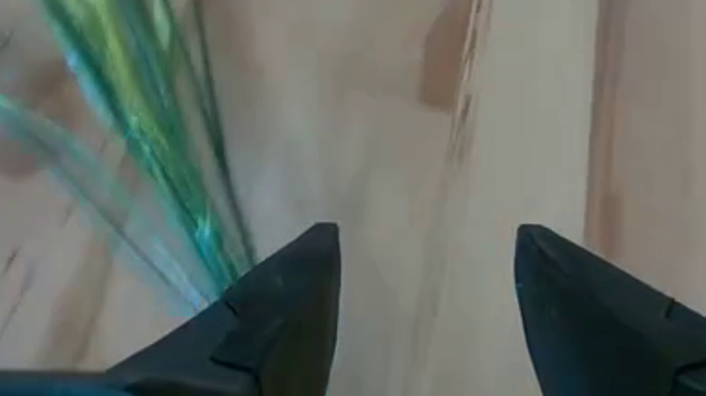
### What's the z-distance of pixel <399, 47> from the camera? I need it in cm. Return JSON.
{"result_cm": 18}

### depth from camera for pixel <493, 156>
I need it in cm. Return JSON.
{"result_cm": 18}

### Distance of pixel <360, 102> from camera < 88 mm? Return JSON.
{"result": false}

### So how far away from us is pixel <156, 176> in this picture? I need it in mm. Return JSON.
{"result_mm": 161}

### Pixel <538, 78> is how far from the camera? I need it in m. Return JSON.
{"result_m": 0.19}

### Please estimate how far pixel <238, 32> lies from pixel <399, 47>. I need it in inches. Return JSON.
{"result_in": 2}

